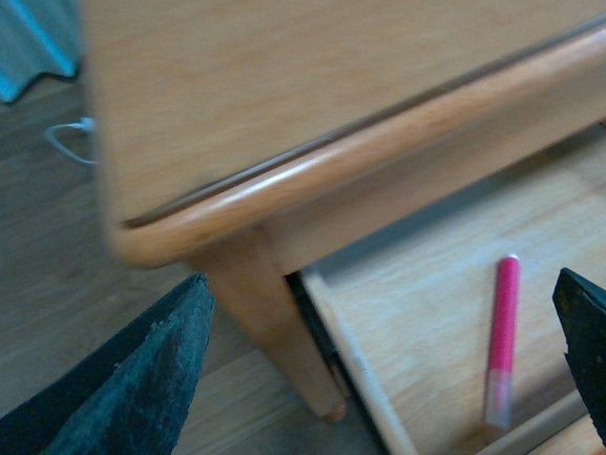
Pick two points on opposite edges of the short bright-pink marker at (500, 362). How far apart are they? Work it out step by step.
Actual span ≈ 12.6 cm
Endpoints: (496, 426), (508, 255)
Span in the image = √((508 - 496)² + (426 - 255)²) = 171 px
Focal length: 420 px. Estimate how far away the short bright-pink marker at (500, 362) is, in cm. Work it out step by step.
Distance = focal length × actual span / span in the image = 420 × 12.6 / 171 = 30.9 cm
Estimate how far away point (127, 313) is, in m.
0.743
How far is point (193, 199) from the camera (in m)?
0.165
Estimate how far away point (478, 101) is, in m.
0.178
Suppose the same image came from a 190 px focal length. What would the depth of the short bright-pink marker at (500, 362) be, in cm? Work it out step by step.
Distance = focal length × actual span / span in the image = 190 × 12.6 / 171 = 14.0 cm
